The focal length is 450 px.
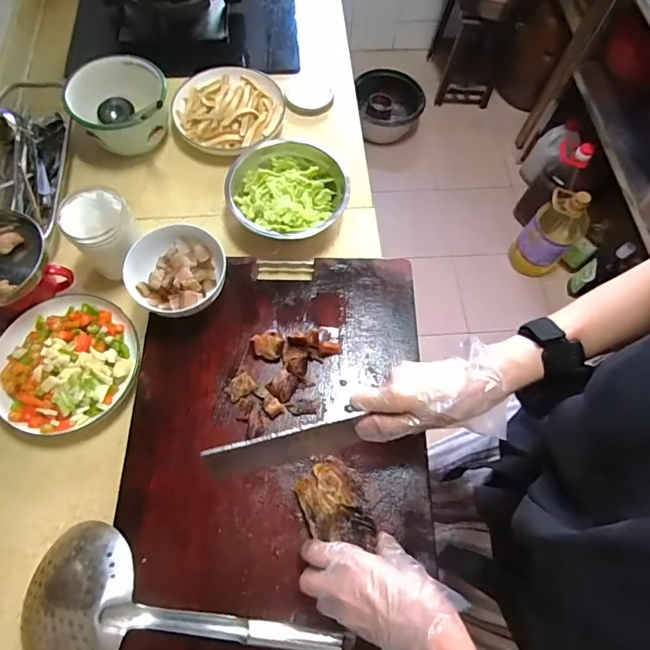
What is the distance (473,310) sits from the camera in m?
1.490

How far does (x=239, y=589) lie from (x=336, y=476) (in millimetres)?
149

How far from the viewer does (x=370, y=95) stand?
5.435 ft

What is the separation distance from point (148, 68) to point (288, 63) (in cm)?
25.8

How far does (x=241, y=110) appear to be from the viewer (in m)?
0.690

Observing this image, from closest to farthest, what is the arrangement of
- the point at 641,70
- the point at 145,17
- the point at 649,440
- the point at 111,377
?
the point at 649,440
the point at 111,377
the point at 145,17
the point at 641,70

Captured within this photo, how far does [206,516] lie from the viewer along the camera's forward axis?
492 mm

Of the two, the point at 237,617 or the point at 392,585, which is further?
the point at 237,617

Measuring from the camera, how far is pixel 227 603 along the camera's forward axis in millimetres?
456

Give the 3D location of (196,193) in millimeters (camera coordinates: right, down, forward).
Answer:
(-196, -201, 681)

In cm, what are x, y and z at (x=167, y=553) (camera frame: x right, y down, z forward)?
(-16.5, 23.9, 47.1)

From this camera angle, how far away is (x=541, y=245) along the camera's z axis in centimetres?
140.9

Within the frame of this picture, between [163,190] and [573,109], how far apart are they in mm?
1398

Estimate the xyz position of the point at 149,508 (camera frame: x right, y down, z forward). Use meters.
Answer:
(-0.194, 0.202, 0.497)

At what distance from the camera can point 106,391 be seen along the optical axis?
0.548m

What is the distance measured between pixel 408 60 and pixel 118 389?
1.842 metres

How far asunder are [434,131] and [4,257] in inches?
63.10

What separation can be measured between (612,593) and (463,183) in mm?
1608

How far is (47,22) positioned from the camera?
89.3 cm

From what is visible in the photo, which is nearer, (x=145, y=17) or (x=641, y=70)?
(x=145, y=17)

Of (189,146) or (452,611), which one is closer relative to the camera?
(452,611)

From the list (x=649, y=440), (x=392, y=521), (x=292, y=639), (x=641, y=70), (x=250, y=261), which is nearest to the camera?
(x=649, y=440)

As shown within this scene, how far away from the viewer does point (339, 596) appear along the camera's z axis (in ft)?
1.291
